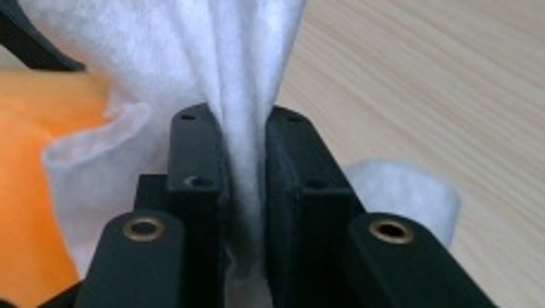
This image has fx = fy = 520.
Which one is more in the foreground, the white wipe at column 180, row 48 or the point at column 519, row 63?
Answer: white wipe at column 180, row 48
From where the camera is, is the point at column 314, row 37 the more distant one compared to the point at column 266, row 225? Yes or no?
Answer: yes
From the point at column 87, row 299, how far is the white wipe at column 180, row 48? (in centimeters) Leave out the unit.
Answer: 7.2
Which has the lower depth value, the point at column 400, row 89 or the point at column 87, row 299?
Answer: point at column 87, row 299
